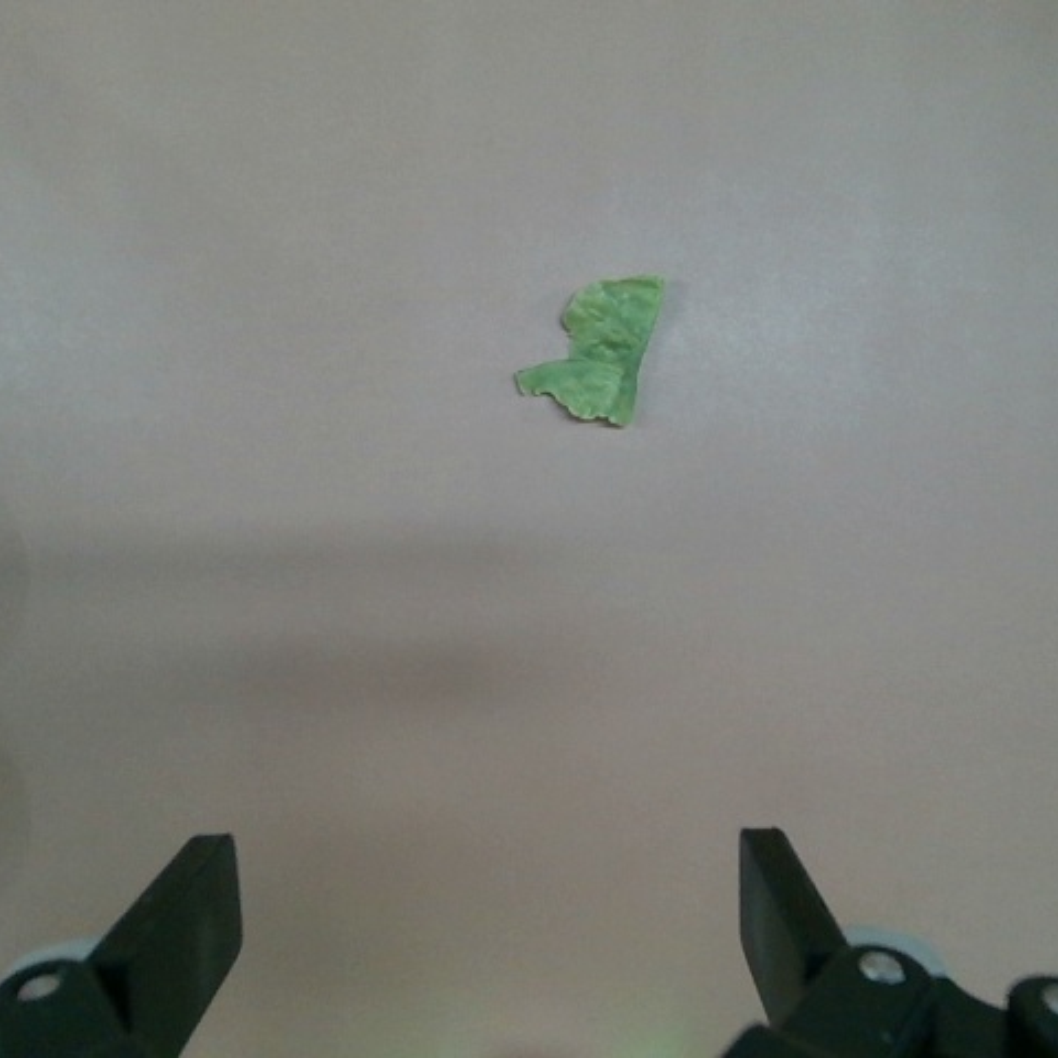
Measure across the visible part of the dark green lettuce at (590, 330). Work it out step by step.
Actual size ~ 9.8 cm
Edges: (568, 416), (604, 281)
Apparent size = sqrt((604 - 568)**2 + (416 - 281)**2) = 140 px
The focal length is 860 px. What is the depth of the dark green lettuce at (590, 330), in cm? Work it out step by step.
Distance from the camera = focal length * actual size / apparent size = 860 * 9.8 / 140 = 60.2 cm
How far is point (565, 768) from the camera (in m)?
0.66
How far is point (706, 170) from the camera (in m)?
0.59
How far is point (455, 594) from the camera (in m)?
0.65
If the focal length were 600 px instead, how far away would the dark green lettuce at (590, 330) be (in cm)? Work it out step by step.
Distance from the camera = focal length * actual size / apparent size = 600 * 9.8 / 140 = 42.0 cm
